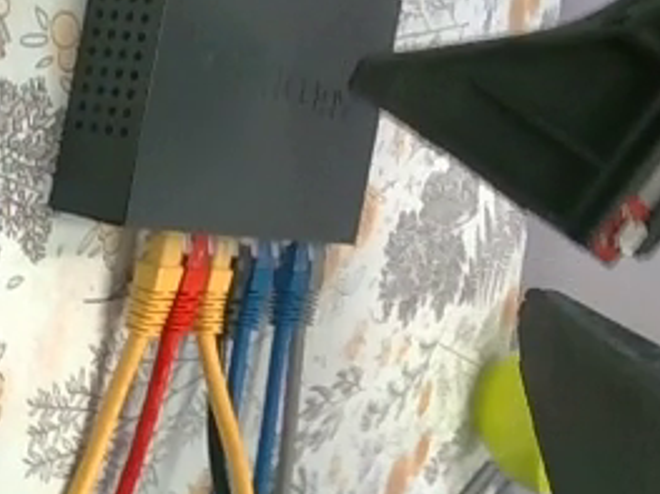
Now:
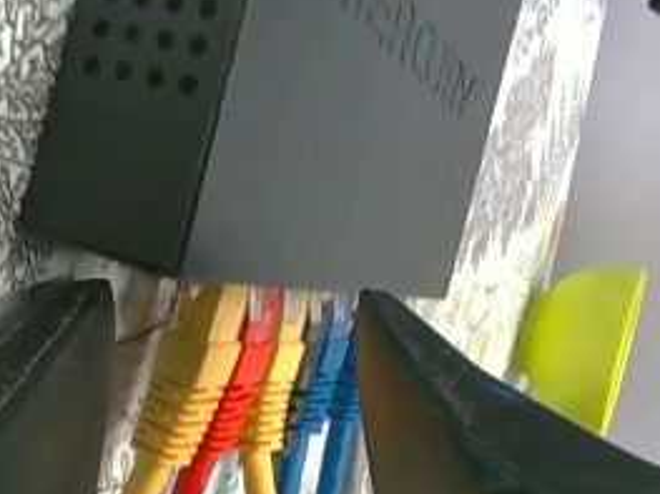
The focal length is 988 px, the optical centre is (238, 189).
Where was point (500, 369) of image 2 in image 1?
[452, 424]
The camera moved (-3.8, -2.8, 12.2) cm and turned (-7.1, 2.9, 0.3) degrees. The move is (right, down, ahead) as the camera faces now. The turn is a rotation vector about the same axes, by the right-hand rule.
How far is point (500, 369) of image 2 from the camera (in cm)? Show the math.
Same point in image 1: (452, 424)
Lens distortion: small
With the camera's turn undone = (452, 424) rotated by (7.1, -2.9, -0.3) degrees = (397, 295)
Parallax in x = 397 − 500 = -103 px
Pixels from centre = 397 − 238 = 159 px
Depth = (focal length × move right − pixels from centre × move ahead) ÷ parallax = (988 × (-3.8) − 159 × 12.2) ÷ (-103) = (-3754.4 − 1939.8) ÷ (-103) = -5694.2 ÷ (-103) = 55.3 cm
